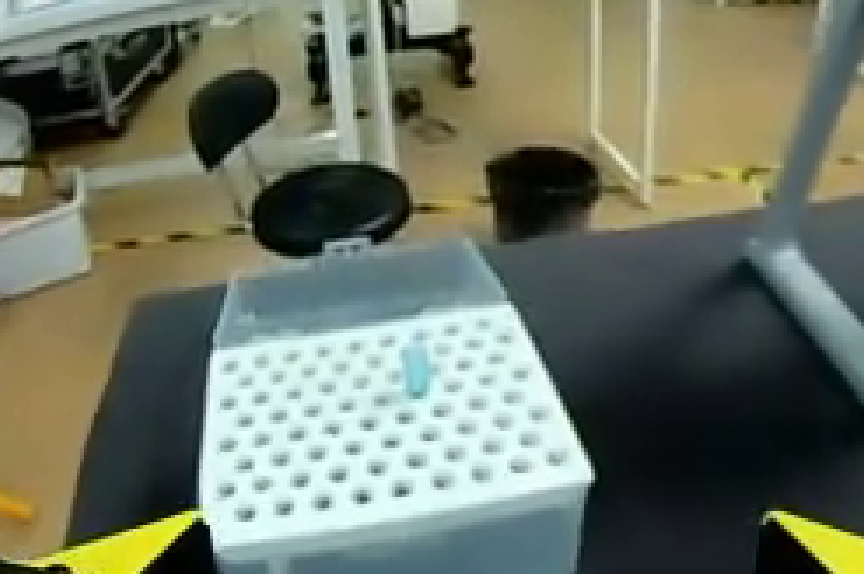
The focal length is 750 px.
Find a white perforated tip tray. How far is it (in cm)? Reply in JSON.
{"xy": [323, 453], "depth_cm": 24.6}
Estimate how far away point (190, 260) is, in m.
1.935
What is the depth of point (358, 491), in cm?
23.0
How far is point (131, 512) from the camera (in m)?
0.295
